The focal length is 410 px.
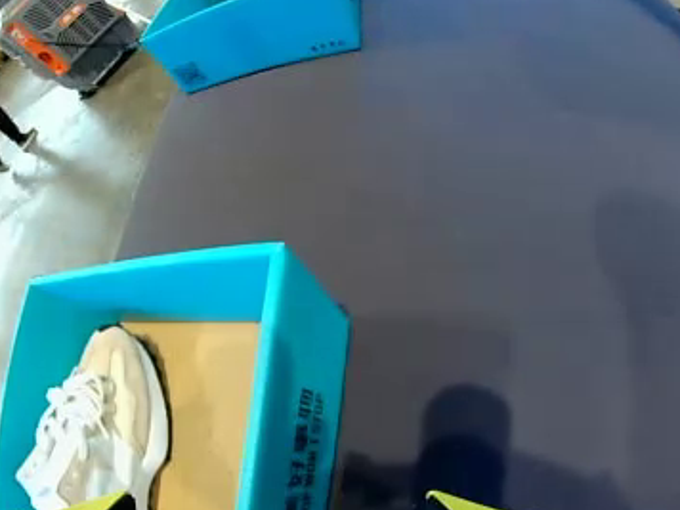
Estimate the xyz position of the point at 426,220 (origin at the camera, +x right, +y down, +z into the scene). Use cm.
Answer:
(8.4, -3.5, 38.7)

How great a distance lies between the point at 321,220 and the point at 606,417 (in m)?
0.33

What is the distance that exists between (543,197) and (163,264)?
0.35m

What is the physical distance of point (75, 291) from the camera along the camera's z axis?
1.107 ft

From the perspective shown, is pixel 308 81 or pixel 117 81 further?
pixel 117 81

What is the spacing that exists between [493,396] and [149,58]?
10.665 feet

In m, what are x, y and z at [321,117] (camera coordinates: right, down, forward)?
(-0.018, -0.177, 0.496)

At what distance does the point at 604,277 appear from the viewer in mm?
314

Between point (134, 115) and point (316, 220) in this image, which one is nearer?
point (316, 220)

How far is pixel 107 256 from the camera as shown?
171.0cm

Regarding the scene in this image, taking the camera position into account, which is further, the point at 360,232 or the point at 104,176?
the point at 104,176

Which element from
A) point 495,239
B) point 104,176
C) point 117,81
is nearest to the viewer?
point 495,239

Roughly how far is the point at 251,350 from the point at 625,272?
0.37 meters

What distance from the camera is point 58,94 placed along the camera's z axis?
318.6 centimetres

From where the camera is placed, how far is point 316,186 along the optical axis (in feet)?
1.46

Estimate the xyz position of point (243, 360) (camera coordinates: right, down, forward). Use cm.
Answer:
(-9.2, 9.9, 36.7)

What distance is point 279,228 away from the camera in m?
0.43

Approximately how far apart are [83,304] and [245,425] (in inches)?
8.80

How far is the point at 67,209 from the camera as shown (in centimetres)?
205.7

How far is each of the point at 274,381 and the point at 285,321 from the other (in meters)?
0.04

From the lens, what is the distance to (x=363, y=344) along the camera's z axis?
0.35 m

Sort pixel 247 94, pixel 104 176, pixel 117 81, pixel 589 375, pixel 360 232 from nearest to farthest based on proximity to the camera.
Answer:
pixel 589 375 < pixel 360 232 < pixel 247 94 < pixel 104 176 < pixel 117 81

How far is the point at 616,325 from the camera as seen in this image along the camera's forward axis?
292 millimetres
